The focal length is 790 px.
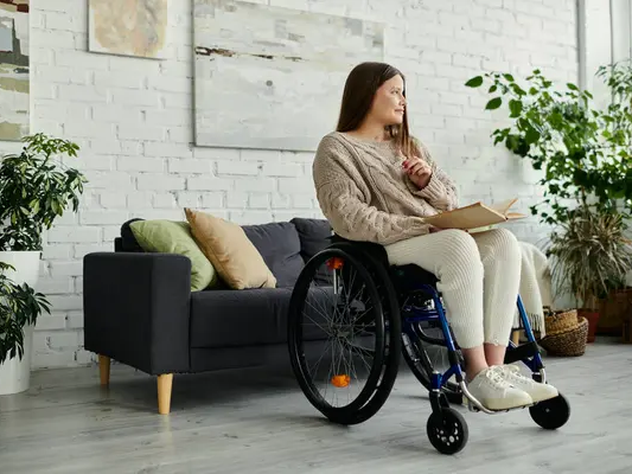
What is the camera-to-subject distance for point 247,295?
270 cm

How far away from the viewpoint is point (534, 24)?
4.84 meters

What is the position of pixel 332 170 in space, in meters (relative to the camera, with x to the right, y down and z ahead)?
(0.05, -0.20, 2.35)

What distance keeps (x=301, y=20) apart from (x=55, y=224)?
5.15 ft

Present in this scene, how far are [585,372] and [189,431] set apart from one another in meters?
1.78

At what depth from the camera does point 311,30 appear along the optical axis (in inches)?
155

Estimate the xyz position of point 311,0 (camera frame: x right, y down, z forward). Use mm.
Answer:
(-24, -1198, 3984)

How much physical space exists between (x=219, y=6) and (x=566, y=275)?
232 cm

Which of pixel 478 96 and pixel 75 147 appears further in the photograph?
pixel 478 96

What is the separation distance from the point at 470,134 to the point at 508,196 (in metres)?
0.47

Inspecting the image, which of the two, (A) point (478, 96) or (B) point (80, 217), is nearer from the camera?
(B) point (80, 217)

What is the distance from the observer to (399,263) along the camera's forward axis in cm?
217

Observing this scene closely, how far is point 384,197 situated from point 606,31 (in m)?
3.41

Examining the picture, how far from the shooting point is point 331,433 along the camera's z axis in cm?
223

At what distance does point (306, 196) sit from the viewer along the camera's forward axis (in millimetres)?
3984

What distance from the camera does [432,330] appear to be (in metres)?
3.05

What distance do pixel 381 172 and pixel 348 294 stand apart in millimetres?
386

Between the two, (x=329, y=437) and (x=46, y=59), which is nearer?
(x=329, y=437)

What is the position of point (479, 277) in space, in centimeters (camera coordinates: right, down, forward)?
(42, 11, 203)

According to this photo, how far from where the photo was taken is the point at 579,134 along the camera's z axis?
4.52 m

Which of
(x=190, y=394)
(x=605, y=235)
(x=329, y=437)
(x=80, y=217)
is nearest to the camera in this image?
(x=329, y=437)

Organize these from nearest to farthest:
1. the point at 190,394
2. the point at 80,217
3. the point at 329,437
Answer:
the point at 329,437
the point at 190,394
the point at 80,217

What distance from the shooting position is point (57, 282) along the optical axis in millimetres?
3371
